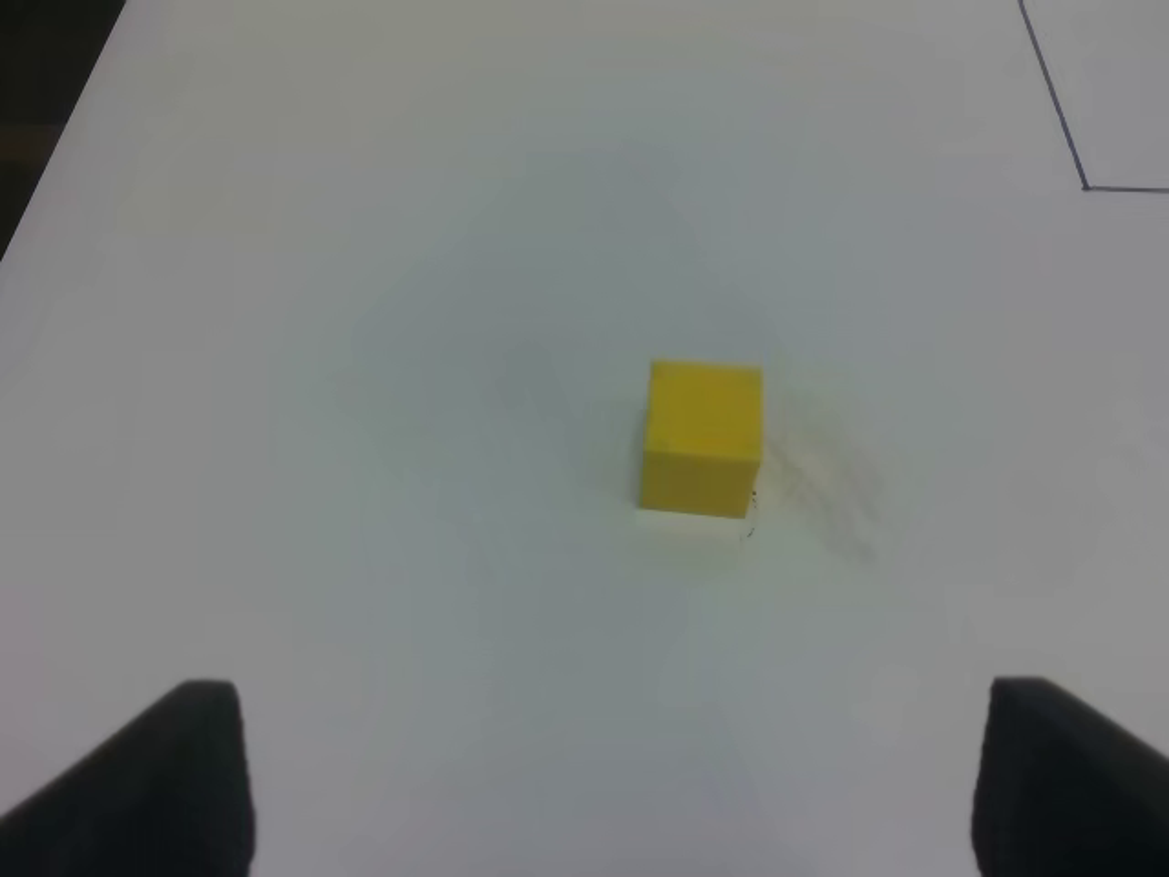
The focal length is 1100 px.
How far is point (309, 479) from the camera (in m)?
0.416
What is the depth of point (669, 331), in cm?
46.1
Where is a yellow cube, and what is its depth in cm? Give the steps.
Pixel: (704, 421)
Edges: (697, 512), (711, 363)
Size in pixels = √((711 − 697)² + (512 − 363)²) = 150 px
Physical size ≈ 5.5 cm
Distance = focal length × physical size / size in pixels = 1100 × 5.5 / 150 = 40.3 cm
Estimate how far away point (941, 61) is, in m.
0.562
